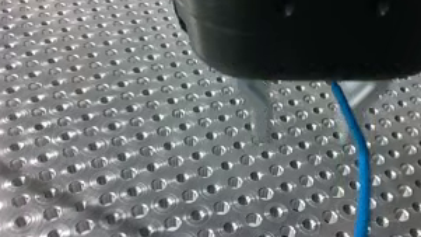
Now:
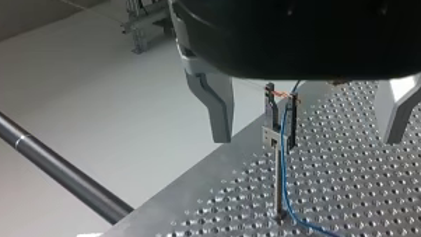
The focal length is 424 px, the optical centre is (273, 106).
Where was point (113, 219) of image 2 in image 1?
out of view
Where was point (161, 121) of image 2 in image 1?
out of view
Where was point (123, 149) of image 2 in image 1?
out of view
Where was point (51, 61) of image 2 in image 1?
out of view
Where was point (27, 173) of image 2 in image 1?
out of view
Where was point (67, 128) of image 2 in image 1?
out of view
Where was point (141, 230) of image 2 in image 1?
out of view
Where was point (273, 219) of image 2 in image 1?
out of view
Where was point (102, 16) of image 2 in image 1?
out of view
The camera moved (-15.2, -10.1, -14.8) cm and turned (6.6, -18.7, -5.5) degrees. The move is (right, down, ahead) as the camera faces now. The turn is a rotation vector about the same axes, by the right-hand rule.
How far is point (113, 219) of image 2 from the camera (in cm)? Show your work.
In image 1: out of view, so can't triangulate
Depth ≈ 51.0 cm
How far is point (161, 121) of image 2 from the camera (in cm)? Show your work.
In image 1: out of view, so can't triangulate
Depth ≈ 174.3 cm
